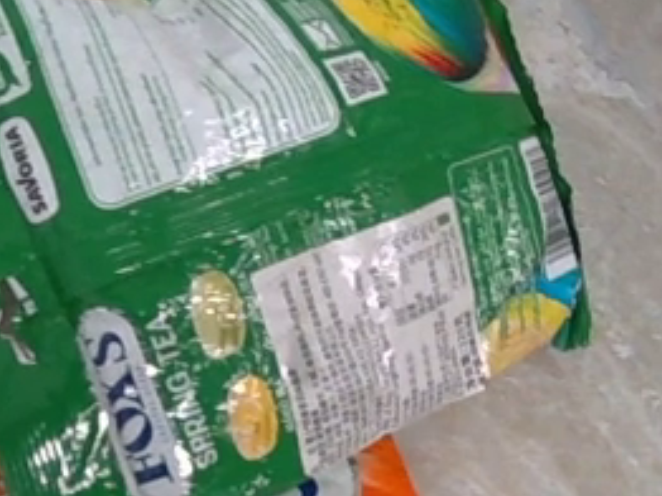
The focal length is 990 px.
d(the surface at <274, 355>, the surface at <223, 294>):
0.017 m
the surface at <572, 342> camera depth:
0.268 m
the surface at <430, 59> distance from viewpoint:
0.241 m
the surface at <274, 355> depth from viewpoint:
0.212 m
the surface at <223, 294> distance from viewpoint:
0.208 m
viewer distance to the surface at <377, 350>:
0.225 m
